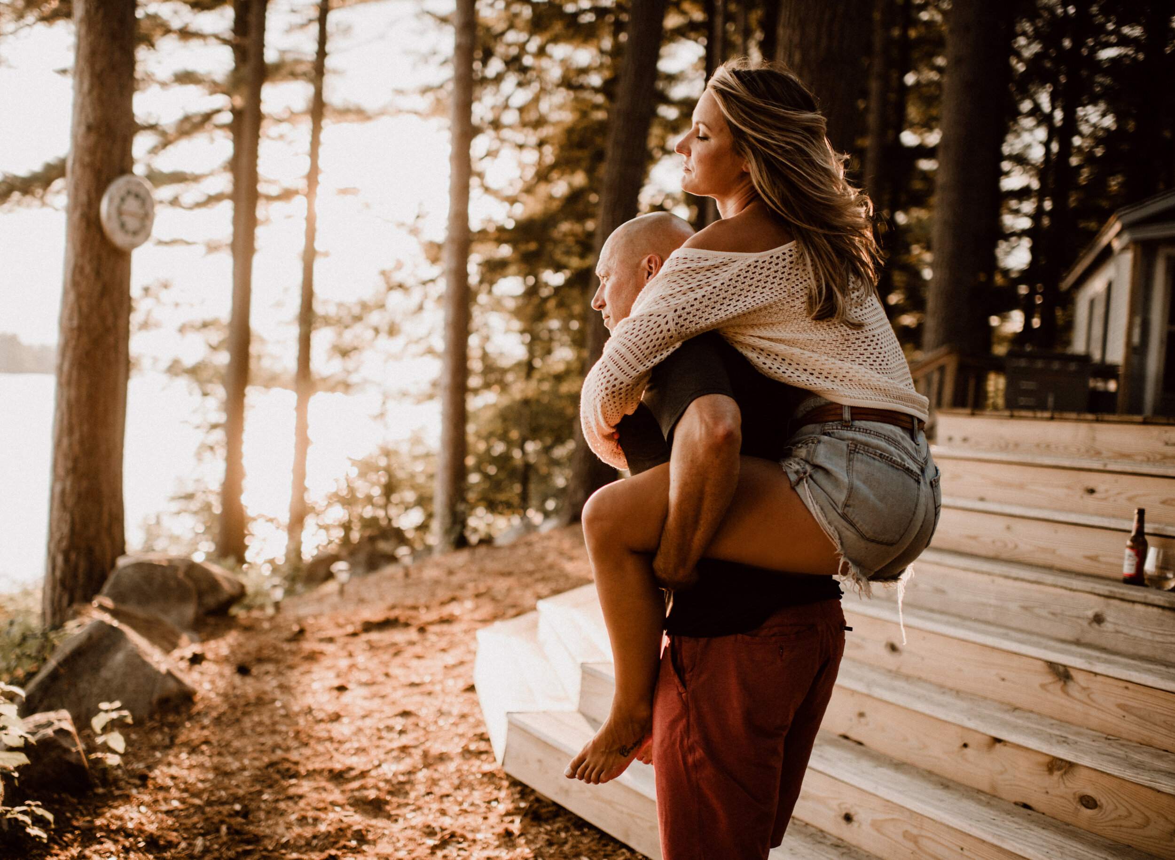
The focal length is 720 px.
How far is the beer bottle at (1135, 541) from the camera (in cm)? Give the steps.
Endpoints: (1139, 507), (1132, 584)
Physical span ≈ 31.6 cm
Span in pixels = √((1139 - 1132)² + (584 - 507)²) = 77 px
Distance from the camera = focal length × physical span / span in pixels = 720 × 31.6 / 77 = 295.5 cm
